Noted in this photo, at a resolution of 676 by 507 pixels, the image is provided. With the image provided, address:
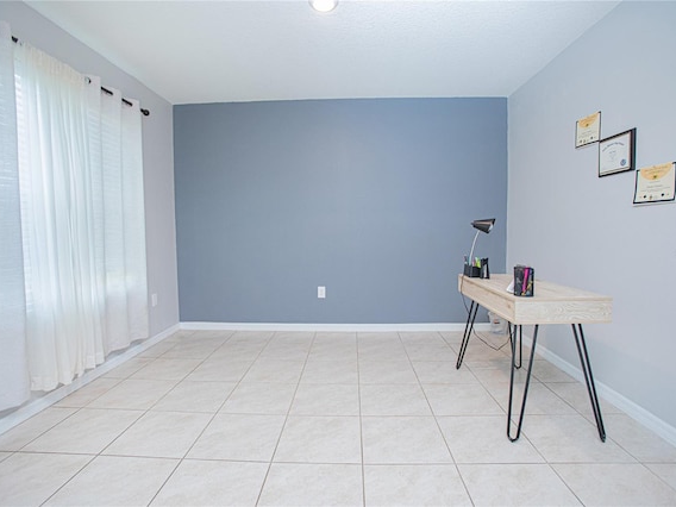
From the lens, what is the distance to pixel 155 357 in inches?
105

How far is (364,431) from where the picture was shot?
1.65m

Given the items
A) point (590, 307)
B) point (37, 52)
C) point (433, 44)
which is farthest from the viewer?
point (433, 44)

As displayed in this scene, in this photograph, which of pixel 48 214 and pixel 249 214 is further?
pixel 249 214

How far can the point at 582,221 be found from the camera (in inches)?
85.1

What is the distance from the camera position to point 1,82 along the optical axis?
61.1 inches

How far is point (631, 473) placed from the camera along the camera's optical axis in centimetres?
136

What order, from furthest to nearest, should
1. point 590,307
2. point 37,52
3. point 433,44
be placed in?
point 433,44 → point 37,52 → point 590,307

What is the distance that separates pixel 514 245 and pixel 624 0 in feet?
6.26

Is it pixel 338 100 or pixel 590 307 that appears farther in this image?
pixel 338 100

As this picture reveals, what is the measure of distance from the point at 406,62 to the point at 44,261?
2880 millimetres

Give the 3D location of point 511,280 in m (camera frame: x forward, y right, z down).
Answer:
(2.14, 1.21, 0.19)

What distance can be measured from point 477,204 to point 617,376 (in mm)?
1855

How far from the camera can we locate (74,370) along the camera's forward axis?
6.45ft

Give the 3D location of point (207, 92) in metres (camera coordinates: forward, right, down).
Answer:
(2.99, -1.29, -1.59)

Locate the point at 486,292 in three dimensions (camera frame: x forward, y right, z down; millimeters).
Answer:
(1914, 931, 243)

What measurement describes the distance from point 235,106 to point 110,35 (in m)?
1.24

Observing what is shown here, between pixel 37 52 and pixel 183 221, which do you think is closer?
pixel 37 52

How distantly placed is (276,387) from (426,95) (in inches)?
120

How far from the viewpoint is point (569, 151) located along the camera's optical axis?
229cm

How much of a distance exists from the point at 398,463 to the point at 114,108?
306 centimetres

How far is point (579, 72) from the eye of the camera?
2.17 meters

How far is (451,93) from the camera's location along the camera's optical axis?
306 cm
